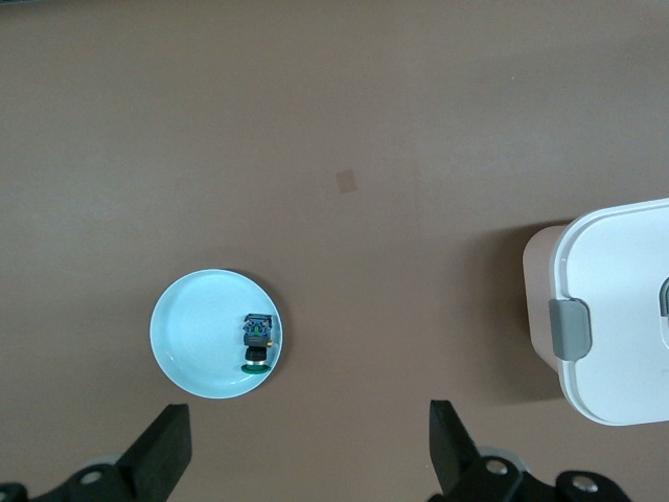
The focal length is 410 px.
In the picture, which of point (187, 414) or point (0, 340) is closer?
point (187, 414)

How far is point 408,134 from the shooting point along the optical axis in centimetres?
55.3

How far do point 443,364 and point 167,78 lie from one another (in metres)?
0.554

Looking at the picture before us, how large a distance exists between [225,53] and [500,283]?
49.4 centimetres

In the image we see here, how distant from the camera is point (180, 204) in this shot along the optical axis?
56.3cm

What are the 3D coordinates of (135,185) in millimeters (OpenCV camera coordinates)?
(-282, -98, 561)

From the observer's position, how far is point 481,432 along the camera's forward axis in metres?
0.592

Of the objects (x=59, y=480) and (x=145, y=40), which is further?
(x=59, y=480)

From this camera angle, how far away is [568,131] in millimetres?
552

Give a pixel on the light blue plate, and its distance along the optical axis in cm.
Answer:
(188, 336), 57.7 cm

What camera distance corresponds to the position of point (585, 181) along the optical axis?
558mm

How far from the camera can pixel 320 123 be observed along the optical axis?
55.2 cm

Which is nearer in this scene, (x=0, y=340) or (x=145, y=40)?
(x=145, y=40)

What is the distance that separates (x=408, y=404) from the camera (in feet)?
1.932

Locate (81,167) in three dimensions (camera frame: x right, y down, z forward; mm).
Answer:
(-358, -122, 559)

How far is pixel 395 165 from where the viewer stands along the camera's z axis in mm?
557

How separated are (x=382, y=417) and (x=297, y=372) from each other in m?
0.141

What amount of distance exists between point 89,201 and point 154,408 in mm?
312
